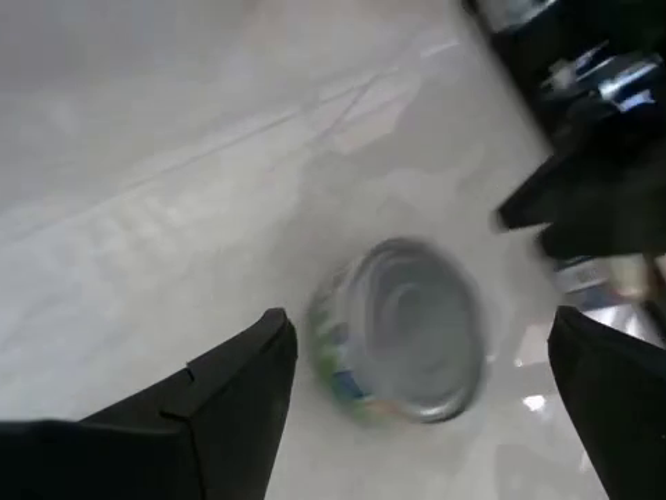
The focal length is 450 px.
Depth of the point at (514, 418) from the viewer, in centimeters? 26
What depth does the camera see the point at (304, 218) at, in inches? 9
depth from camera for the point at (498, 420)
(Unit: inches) 10
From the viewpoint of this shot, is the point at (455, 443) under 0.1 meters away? No
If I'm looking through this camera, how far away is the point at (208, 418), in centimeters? 7
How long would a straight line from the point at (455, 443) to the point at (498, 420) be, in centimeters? 4
